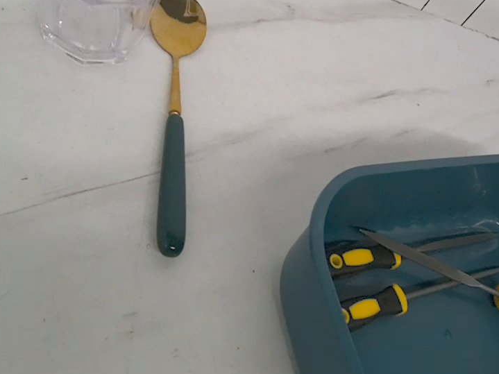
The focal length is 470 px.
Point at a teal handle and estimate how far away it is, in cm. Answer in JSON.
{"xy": [173, 151], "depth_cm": 27.2}
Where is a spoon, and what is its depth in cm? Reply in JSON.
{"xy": [178, 15], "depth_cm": 31.7}
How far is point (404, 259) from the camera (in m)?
0.303
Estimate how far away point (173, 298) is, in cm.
23.9
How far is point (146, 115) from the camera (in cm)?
28.8
